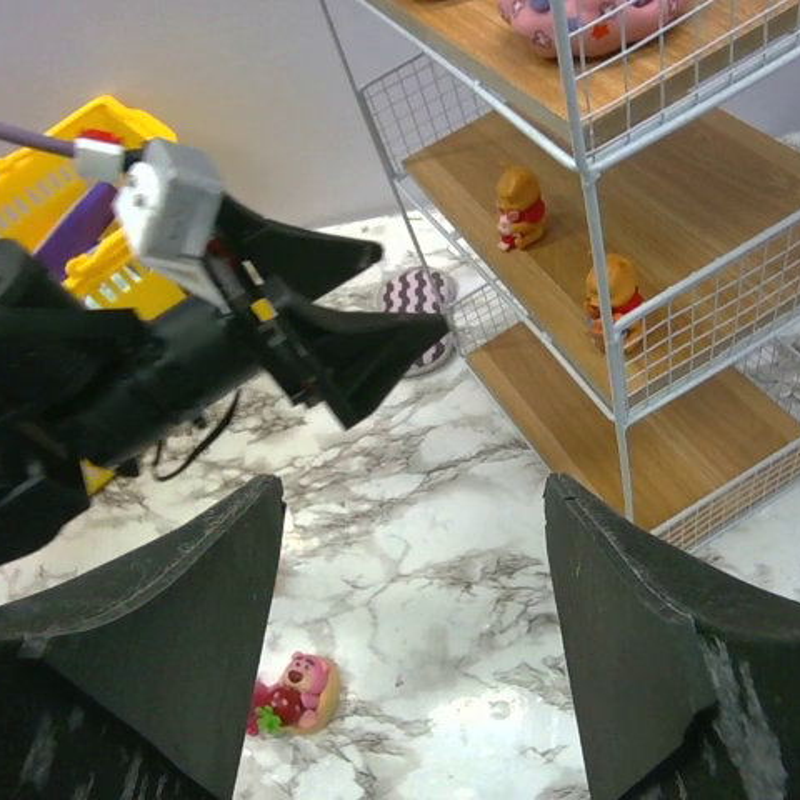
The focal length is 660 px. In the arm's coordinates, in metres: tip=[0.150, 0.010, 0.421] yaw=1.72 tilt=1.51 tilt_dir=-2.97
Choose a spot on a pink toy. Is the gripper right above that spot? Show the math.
Pink toy: pixel (535, 29)
Where the gripper would land: (601, 754)
Error right in the picture ≈ 0.048 m (as if seen from straight overhead; perspective puts the point's pixel left of the landing spot)
Error up in the picture ≈ 0.150 m
Picture right, in the arm's axes = (cos(yaw), sin(yaw)) = (cos(1.72), sin(1.72)) = (-0.149, 0.989)
Picture up, in the arm's axes = (-sin(yaw), cos(yaw)) = (-0.989, -0.149)
Move = error right · picture right + error up · picture up = 0.048 · (-0.149, 0.989) + 0.150 · (-0.989, -0.149) = (-0.156, 0.025) m
New position = tip + move = (0.150, 0.010) + (-0.156, 0.025) = (-0.006, 0.035) m
Distance to move = √((-0.156)² + 0.025²) = 0.158 m
Lined up (within 0.02 m)? 0.158 ≥ 0.02, so no
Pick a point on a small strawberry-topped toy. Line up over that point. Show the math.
Small strawberry-topped toy: pixel (302, 700)
Where the gripper would land: (601, 754)
Error right in the picture ≈ -0.223 m
Error up in the picture ≈ 0.045 m
Picture right, in the arm's axes = (cos(yaw), sin(yaw)) = (cos(1.72), sin(1.72)) = (-0.149, 0.989)
Picture up, in the arm's axes = (-sin(yaw), cos(yaw)) = (-0.989, -0.149)
Move = error right · picture right + error up · picture up = -0.223 · (-0.149, 0.989) + 0.045 · (-0.989, -0.149) = (-0.011, -0.227) m
New position = tip + move = (0.150, 0.010) + (-0.011, -0.227) = (0.139, -0.217) m
Distance to move = √((-0.011)² + (-0.227)²) = 0.227 m
Lined up before the move (within 0.02 m)? 0.227 ≥ 0.02, so no
